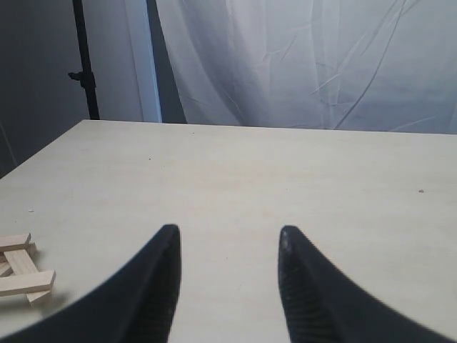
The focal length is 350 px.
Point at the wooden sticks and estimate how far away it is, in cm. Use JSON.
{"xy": [28, 282], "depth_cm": 31.3}
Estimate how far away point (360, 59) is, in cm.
74.0
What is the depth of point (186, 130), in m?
0.68
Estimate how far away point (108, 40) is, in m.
0.93
